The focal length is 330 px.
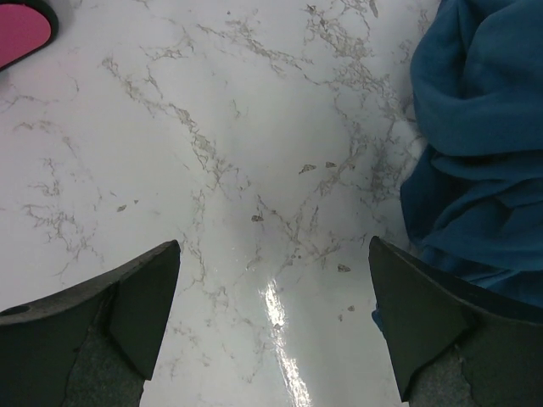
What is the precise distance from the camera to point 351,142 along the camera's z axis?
0.293 m

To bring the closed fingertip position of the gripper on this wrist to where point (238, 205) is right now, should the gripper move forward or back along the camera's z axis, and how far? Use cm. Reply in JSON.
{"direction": "forward", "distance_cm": 14.6}

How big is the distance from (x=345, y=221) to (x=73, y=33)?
0.324 meters

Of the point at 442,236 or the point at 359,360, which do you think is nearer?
the point at 442,236

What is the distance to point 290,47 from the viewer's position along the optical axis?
1.006ft

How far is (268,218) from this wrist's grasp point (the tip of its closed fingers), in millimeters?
143

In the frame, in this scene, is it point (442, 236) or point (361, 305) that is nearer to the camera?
point (442, 236)

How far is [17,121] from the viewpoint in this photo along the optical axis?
0.323 meters

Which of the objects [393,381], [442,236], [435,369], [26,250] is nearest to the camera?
[435,369]

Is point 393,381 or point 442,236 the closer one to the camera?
point 442,236

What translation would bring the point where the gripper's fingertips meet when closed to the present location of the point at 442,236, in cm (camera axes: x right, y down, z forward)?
(12.2, 0.5, 9.1)

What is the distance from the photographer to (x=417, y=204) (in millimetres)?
276

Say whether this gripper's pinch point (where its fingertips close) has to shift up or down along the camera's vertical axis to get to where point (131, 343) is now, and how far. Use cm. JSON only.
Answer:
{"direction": "down", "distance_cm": 2.4}

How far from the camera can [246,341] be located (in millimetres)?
283

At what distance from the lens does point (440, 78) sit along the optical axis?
237 millimetres

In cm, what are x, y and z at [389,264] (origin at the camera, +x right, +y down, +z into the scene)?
(4.1, 2.2, 12.2)

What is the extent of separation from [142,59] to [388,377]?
36.1cm

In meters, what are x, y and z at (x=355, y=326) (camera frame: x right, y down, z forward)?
(0.066, 0.101, 0.276)

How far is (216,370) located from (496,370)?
0.861 feet

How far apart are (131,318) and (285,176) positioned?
210 millimetres

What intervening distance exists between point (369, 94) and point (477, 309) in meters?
0.258

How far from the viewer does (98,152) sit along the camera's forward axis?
12.31 inches

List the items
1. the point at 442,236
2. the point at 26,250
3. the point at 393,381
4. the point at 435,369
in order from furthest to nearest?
the point at 26,250 > the point at 393,381 > the point at 442,236 > the point at 435,369

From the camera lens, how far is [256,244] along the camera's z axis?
0.954ft

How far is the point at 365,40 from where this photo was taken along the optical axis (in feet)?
0.988

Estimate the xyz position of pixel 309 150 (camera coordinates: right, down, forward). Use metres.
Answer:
(0.029, -0.048, 0.295)

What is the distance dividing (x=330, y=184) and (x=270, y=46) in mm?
142
